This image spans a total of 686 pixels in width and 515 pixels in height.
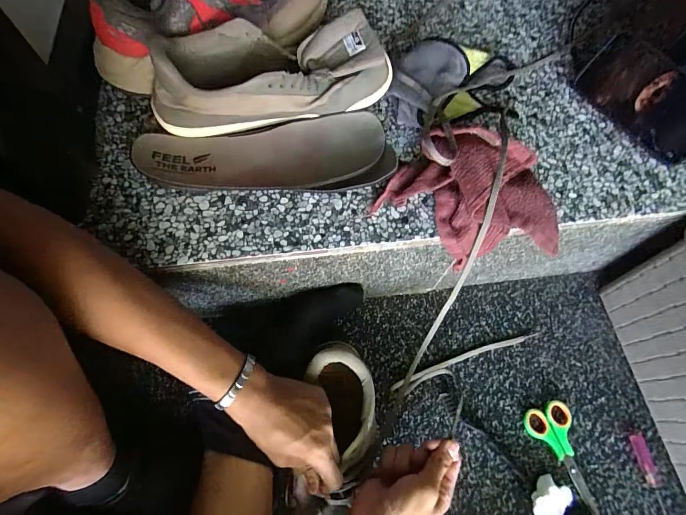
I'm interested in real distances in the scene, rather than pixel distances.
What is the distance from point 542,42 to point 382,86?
293 mm

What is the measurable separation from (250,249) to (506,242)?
0.969ft

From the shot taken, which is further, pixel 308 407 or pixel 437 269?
pixel 437 269

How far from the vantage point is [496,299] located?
0.562 meters

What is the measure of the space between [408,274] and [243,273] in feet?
0.700

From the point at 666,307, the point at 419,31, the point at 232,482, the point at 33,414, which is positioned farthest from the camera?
the point at 419,31

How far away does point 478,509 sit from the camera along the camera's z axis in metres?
0.452

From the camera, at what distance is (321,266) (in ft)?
1.401

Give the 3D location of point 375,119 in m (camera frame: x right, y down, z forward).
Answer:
(0.039, -0.163, 0.436)

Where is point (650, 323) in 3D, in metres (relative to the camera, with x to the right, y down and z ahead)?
(0.403, 0.086, 0.483)

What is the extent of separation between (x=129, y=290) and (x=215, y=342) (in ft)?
0.301

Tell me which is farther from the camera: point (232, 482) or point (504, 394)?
point (504, 394)

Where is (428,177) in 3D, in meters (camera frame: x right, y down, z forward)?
(0.094, -0.088, 0.408)

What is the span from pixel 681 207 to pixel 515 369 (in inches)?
11.02

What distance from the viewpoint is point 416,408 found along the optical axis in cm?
49.7

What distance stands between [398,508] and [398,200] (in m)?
0.312

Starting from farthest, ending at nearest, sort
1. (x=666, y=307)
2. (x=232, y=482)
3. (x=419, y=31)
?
(x=419, y=31), (x=666, y=307), (x=232, y=482)

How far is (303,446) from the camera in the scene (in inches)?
14.57

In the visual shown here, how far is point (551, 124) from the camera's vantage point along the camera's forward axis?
475 millimetres

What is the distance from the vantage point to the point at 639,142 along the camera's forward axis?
46.6cm

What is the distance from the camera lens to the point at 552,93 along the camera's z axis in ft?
1.638

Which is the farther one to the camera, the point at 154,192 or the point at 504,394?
the point at 504,394

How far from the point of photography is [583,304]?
1.852 feet
